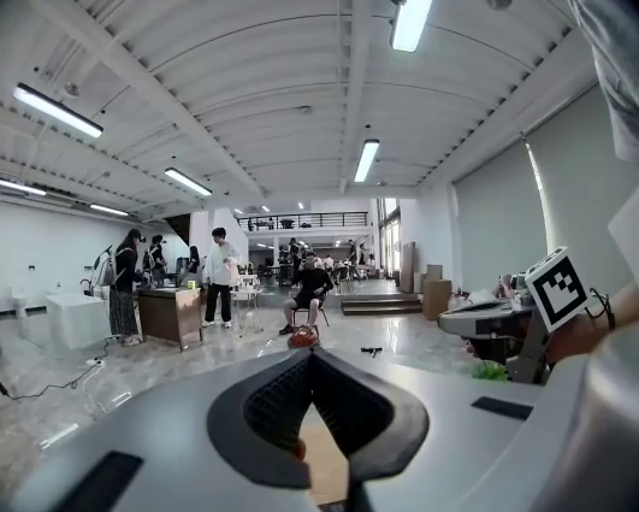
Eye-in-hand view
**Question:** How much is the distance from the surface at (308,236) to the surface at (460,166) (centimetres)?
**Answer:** 393.0 centimetres or so.

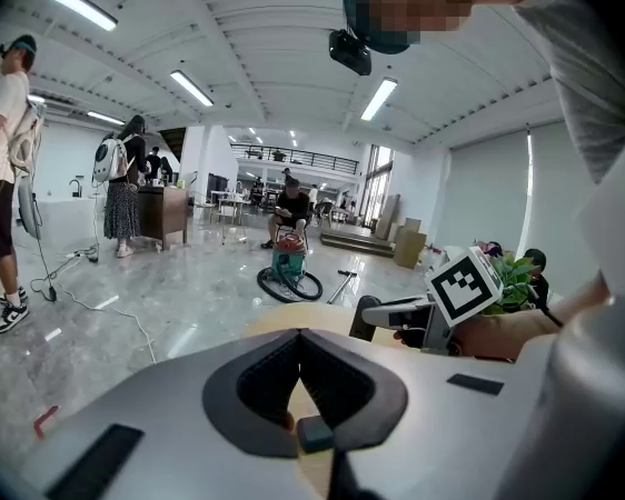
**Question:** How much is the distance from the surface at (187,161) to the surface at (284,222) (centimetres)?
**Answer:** 393.7 centimetres or so.

